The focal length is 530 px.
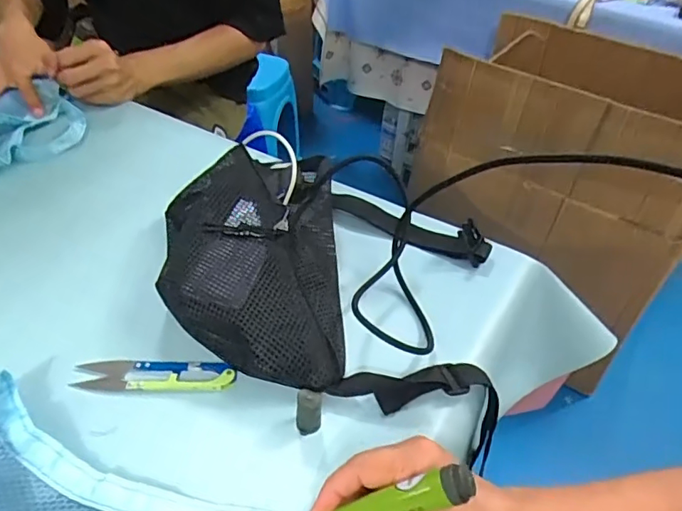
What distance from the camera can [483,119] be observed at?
3.610 feet

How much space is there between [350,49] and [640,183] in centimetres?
95.1

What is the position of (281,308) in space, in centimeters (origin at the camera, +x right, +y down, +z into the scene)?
(-4.5, 4.0, 40.3)

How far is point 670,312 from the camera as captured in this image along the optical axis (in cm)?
172.4

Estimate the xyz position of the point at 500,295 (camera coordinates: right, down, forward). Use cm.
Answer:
(15.3, 3.9, 51.1)

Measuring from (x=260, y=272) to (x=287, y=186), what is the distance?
0.128 meters

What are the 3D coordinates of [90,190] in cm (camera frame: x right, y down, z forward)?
(-27.1, -7.0, 57.5)

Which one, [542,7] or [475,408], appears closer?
[475,408]

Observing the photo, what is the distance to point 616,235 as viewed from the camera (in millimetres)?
1020

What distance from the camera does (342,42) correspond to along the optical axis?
5.213 feet

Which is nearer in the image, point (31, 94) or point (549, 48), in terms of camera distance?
point (31, 94)

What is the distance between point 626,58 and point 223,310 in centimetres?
120.1

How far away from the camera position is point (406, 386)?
387 mm

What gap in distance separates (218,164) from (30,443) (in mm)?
299

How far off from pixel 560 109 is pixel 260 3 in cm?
59.4

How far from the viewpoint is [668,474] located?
0.315 meters

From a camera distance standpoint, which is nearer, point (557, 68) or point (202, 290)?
point (202, 290)

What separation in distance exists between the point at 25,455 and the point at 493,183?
974mm

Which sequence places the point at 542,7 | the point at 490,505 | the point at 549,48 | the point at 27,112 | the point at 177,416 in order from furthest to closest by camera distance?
the point at 542,7, the point at 549,48, the point at 27,112, the point at 177,416, the point at 490,505

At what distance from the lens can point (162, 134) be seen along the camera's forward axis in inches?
26.10

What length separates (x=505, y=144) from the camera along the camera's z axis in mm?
1117

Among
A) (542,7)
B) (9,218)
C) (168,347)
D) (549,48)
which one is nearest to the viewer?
(168,347)

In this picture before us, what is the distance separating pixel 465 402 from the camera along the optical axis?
1.299ft
